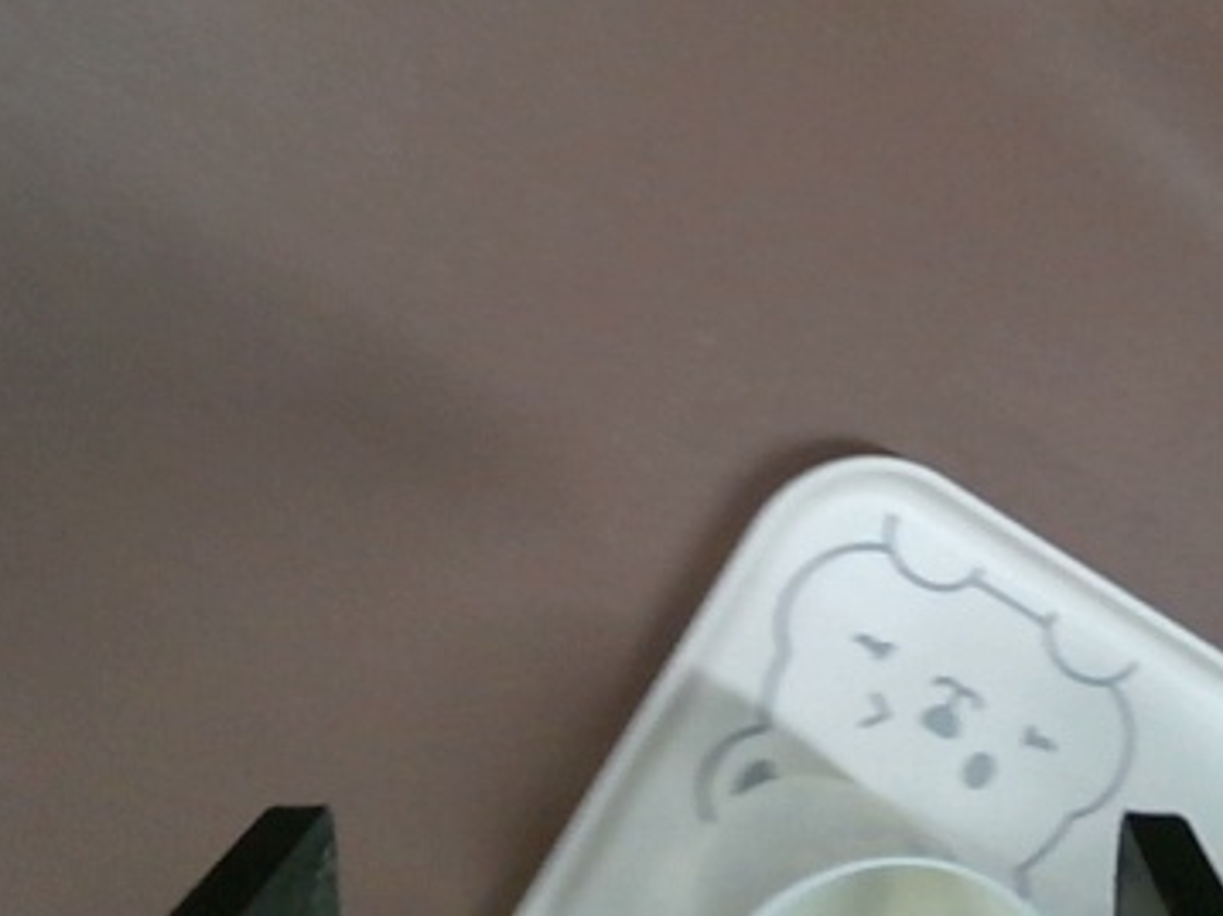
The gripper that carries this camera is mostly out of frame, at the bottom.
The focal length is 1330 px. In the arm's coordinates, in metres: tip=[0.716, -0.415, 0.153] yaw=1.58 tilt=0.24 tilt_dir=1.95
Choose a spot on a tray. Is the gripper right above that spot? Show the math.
Tray: at (893, 640)
Going straight down, the gripper lands at: (623, 644)
Error right in the picture ≈ 0.066 m
Error up in the picture ≈ -0.003 m
Picture right, in the arm's axes = (cos(yaw), sin(yaw)) = (cos(1.58), sin(1.58)) = (-0.009, 1.000)
Picture up, in the arm's axes = (-sin(yaw), cos(yaw)) = (-1.000, -0.009)
Move = error right × picture right + error up × picture up = 0.066 × (-0.009, 1.000) + (-0.003) × (-1.000, -0.009) = (0.002, 0.066) m
Target = tip + move = (0.716, -0.415) + (0.002, 0.066) = (0.718, -0.349) m
Distance to move = √(0.002² + 0.066²) = 0.066 m
Lined up (within 0.02 m)? 0.066 ≥ 0.02, so no
